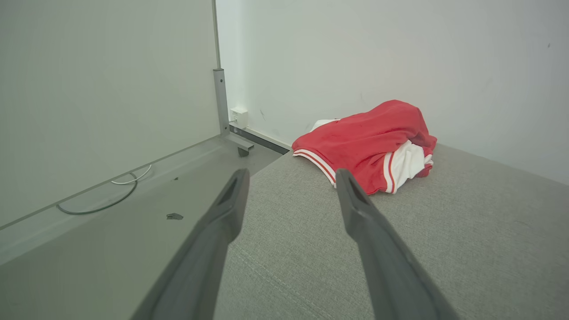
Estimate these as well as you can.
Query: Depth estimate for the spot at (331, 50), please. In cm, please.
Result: 73.6 cm or so.
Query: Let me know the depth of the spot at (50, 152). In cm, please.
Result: Looks like 56.5 cm.
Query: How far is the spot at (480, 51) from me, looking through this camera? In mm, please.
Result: It's roughly 524 mm from the lens.
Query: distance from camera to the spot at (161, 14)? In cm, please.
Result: Roughly 66.5 cm from the viewpoint.
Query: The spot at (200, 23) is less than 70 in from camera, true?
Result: yes
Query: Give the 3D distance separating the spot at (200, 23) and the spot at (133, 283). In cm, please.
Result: That's roughly 85.8 cm.
